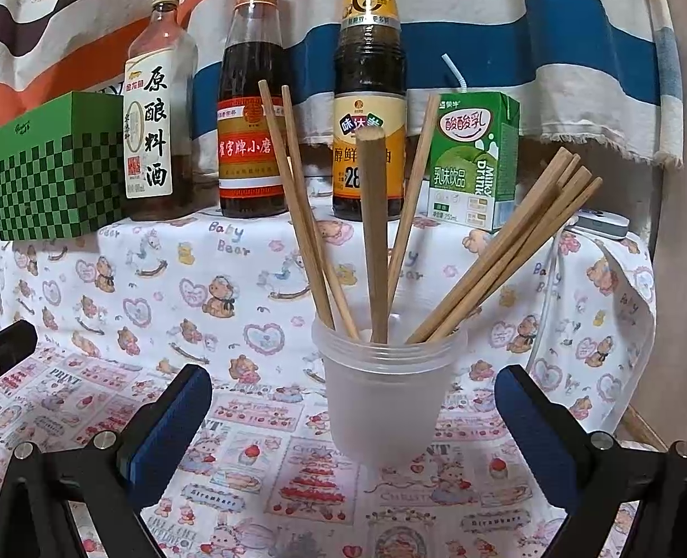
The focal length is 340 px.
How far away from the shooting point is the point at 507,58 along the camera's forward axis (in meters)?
0.239

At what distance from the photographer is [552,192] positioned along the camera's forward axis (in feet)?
0.489

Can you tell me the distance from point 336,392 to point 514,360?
0.576ft

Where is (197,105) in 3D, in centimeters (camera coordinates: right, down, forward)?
(-14.4, -16.7, 27.9)

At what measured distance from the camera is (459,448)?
22.2cm

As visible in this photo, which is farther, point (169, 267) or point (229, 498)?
point (169, 267)

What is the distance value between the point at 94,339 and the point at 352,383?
308 mm

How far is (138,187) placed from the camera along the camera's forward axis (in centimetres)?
27.5

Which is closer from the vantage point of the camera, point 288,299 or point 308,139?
point 288,299

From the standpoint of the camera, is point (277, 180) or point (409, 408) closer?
point (409, 408)

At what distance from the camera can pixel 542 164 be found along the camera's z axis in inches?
12.51

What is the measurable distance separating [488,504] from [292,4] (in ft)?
1.486

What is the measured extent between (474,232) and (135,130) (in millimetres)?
313

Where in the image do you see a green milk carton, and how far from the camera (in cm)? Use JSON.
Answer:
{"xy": [471, 160], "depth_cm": 23.9}

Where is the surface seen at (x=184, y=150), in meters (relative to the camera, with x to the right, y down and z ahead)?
(-0.154, -0.122, 0.286)

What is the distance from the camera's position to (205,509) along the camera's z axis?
164mm

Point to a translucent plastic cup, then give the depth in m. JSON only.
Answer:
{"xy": [387, 393], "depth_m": 0.181}

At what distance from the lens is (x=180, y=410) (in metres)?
0.080

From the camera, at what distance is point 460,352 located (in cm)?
18.6
